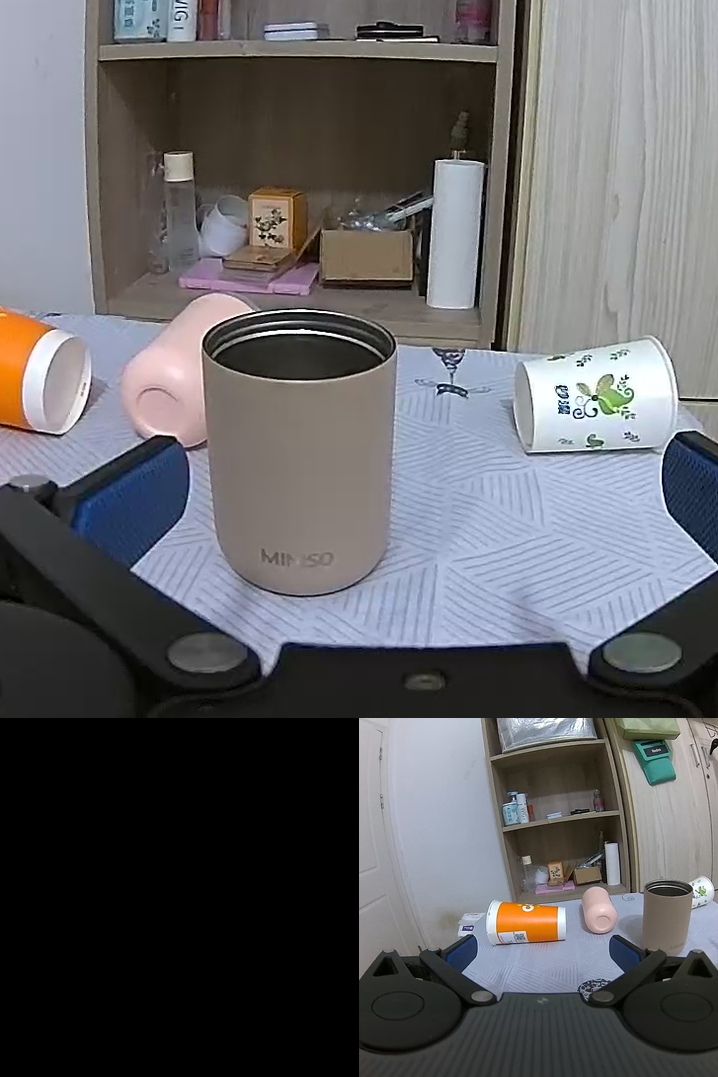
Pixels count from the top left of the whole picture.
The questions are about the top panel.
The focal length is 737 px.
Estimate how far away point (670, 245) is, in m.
0.736
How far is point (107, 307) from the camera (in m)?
0.845
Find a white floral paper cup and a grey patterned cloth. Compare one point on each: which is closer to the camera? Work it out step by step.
White floral paper cup: at (596, 397), depth: about 38.5 cm
Grey patterned cloth: at (492, 511), depth: about 34.9 cm
Compare the depths: 34.9 < 38.5
Closer to the camera: grey patterned cloth
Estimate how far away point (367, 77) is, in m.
1.022
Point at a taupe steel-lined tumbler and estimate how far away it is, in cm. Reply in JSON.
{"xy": [301, 451], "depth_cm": 25.4}
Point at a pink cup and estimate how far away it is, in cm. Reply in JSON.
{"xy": [171, 387], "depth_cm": 36.3}
